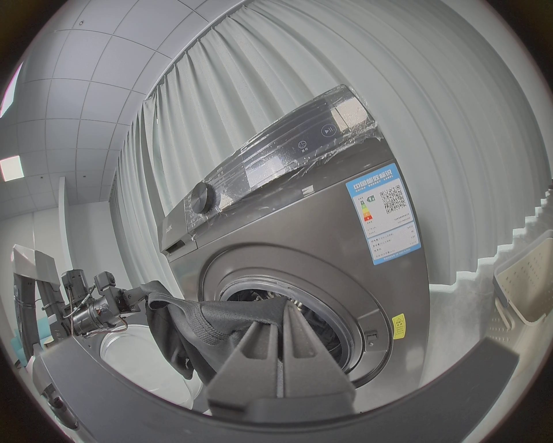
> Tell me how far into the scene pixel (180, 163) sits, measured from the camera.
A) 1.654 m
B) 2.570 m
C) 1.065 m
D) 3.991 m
C) 1.065 m
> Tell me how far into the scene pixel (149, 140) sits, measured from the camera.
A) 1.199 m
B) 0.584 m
A) 1.199 m
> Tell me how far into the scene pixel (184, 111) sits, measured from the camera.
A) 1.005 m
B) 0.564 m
A) 1.005 m
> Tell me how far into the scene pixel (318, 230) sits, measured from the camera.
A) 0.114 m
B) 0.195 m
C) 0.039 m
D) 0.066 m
B) 0.195 m
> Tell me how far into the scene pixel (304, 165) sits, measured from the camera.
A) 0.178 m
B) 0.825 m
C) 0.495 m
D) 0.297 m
A) 0.178 m
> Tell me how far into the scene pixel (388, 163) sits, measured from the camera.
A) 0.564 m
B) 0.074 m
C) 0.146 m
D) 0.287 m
C) 0.146 m
